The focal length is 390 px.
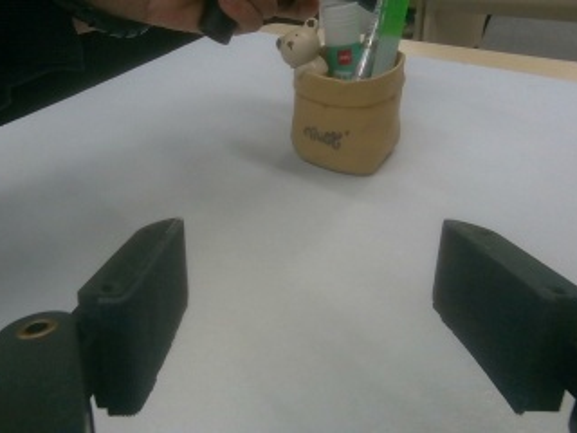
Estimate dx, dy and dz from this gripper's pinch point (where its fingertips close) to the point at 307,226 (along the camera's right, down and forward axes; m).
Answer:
(0.008, 0.000, 0.157)

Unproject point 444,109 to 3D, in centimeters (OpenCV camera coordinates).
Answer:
(14.3, -9.9, 36.4)

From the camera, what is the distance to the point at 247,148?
35.4 centimetres

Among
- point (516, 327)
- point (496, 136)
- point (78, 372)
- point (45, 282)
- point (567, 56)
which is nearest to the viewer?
point (78, 372)

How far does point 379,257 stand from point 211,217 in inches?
4.88

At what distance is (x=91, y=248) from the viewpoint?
27.8cm

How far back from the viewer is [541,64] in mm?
451

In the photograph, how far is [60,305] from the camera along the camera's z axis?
241mm

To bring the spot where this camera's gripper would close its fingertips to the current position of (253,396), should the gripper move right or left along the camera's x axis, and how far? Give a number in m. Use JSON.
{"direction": "left", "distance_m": 0.022}

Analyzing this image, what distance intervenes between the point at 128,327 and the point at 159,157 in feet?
1.04

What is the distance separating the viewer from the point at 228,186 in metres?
0.31

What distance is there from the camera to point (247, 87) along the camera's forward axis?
1.493 ft

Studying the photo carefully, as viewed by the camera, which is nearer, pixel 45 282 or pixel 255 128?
pixel 45 282

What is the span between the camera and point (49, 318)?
2.52 inches

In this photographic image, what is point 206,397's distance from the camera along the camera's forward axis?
0.19m

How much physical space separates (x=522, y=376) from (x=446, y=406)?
0.12 meters

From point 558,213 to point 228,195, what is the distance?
224mm

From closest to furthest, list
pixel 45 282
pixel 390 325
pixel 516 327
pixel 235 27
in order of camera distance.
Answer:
1. pixel 516 327
2. pixel 390 325
3. pixel 45 282
4. pixel 235 27

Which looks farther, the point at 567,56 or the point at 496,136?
the point at 567,56

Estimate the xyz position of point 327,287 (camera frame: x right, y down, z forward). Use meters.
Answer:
(0.022, 0.041, 0.229)

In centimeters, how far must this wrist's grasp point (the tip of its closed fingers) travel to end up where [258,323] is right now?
11.8

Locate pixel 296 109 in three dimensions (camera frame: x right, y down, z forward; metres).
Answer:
(0.006, -0.082, 0.299)

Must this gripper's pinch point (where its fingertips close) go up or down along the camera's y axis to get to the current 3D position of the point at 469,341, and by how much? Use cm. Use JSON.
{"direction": "down", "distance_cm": 2.1}

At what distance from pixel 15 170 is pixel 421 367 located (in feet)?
1.31

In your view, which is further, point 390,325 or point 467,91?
point 467,91

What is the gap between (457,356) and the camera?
0.19 meters

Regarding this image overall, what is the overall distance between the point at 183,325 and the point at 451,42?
2098mm
